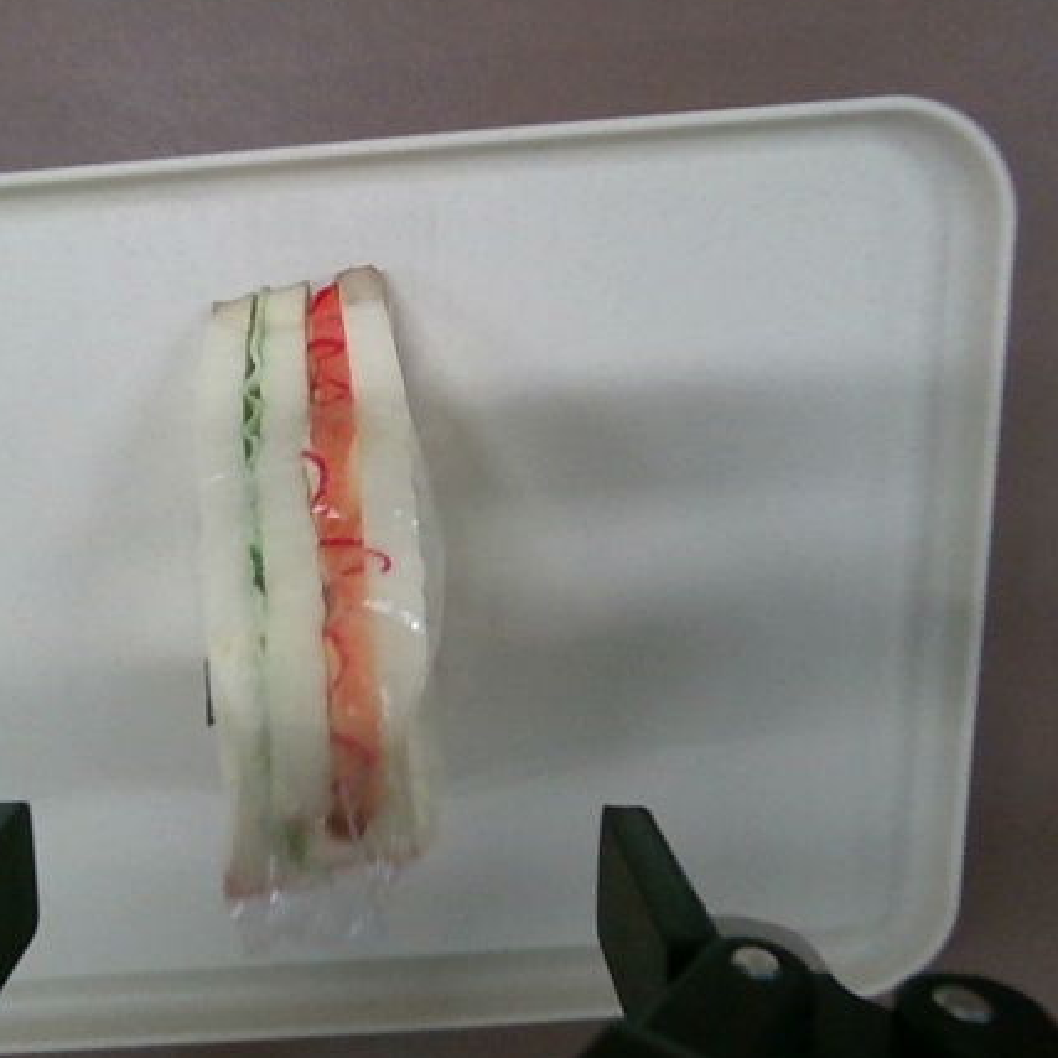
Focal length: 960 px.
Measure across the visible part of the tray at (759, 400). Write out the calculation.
Real size ≈ 27.0 cm
Opposite edges: (289, 150), (362, 1031)
Size in the image = √((362 - 289)² + (1031 - 150)²) = 884 px
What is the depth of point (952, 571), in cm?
27.5
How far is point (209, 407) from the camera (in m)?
0.237
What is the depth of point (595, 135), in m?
0.247
